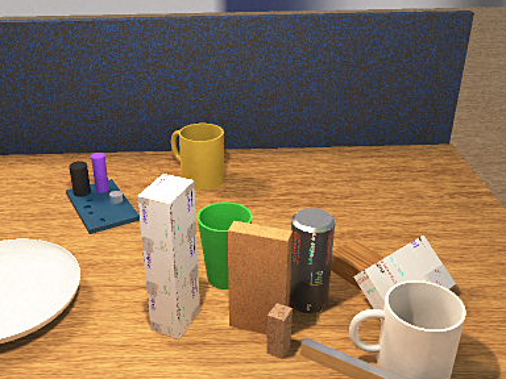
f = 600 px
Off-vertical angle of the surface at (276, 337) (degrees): 0
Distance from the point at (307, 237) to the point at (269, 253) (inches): 2.4
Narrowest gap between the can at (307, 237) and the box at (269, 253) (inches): 1.2
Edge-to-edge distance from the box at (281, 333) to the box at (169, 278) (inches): 4.2
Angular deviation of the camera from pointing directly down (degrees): 60
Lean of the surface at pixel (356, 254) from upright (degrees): 90
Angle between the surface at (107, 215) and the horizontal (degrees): 1
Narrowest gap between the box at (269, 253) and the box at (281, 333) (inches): 0.3
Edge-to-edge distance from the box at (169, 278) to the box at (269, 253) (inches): 1.8
